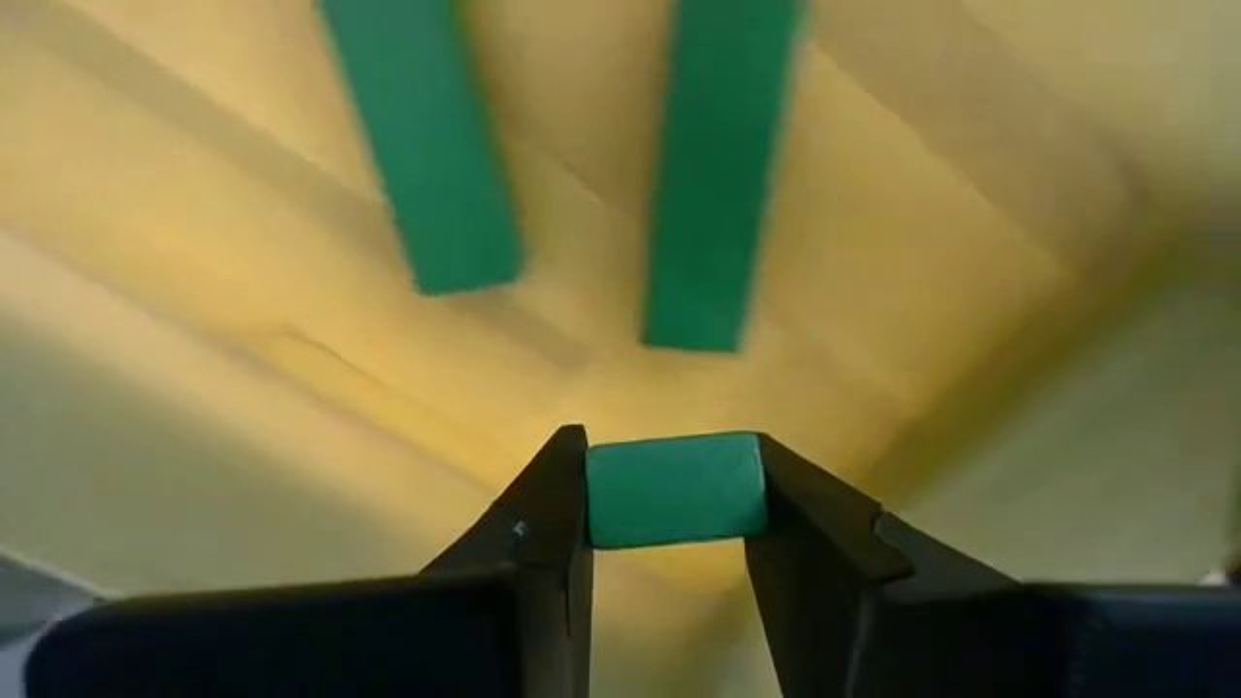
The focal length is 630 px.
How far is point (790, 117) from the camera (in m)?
0.14
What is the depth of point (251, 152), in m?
0.15
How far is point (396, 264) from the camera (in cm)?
16.2
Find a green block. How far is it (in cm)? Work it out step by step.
Position in the image: (668, 491)
Edge pixels: (589, 498), (765, 484)
Size in pixels = √((765 − 589)² + (498 − 484)²) = 177 px
Physical size ≈ 2.4 cm
Distance = focal length × physical size ÷ size in pixels = 630 × 2.4 ÷ 177 = 8.5 cm
